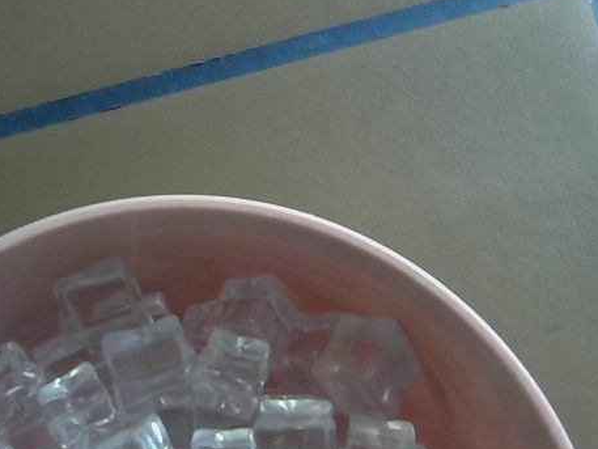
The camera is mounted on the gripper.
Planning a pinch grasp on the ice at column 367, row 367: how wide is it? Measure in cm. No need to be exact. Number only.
3
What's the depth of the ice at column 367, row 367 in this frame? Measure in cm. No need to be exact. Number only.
18
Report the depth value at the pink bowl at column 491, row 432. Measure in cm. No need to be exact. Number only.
17
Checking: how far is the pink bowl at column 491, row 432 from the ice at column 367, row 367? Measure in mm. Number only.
38
